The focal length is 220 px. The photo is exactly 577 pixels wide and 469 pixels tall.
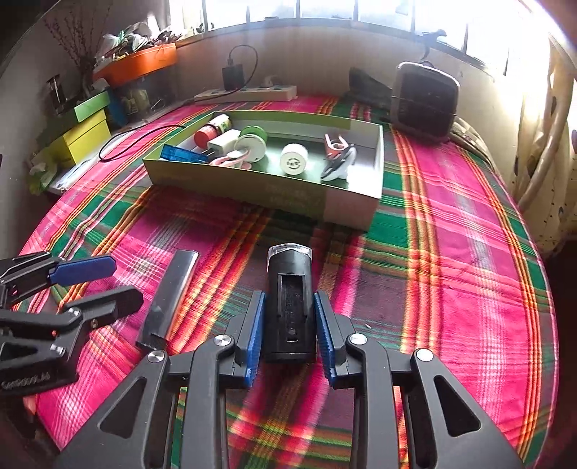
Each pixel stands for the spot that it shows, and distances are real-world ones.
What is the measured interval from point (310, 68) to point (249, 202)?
0.47 metres

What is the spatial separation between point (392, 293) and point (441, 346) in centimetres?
5.2

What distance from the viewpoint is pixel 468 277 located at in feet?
0.44

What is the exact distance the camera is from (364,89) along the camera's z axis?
41.1cm

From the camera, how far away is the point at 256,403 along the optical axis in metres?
0.09

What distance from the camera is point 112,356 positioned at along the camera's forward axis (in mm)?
103

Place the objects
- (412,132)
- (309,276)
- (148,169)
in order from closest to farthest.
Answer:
(309,276), (148,169), (412,132)

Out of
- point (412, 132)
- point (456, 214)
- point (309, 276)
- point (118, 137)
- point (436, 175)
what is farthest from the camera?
point (118, 137)

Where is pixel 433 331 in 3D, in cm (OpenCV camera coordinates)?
(9.6, 5.8, 11.3)

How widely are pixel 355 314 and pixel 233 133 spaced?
0.24 metres

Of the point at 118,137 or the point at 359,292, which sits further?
the point at 118,137

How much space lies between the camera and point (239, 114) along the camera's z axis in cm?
27.7

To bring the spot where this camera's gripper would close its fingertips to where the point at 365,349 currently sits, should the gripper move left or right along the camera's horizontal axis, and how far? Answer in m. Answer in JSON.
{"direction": "right", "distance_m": 0.028}

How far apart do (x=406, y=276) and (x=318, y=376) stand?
9.2 centimetres

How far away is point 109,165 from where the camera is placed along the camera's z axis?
29.2 centimetres

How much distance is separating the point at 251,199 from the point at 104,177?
0.29 m

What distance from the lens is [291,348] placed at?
9.9 centimetres

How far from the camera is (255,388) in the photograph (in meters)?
0.10

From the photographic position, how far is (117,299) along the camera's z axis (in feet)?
0.32

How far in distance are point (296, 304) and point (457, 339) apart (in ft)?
0.38

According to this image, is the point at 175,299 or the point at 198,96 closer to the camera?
the point at 175,299

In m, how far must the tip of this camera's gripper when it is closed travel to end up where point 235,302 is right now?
0.03

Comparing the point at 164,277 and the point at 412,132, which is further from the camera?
the point at 412,132

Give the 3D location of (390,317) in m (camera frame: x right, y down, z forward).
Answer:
(0.065, 0.047, 0.124)

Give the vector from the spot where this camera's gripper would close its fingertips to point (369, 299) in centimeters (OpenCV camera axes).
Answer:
(5.2, 0.0, 0.3)

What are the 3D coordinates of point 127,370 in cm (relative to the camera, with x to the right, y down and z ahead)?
(-10.4, 8.4, 9.8)

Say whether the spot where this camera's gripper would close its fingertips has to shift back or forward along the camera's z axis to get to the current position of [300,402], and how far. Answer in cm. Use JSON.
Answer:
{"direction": "back", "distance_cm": 3.4}
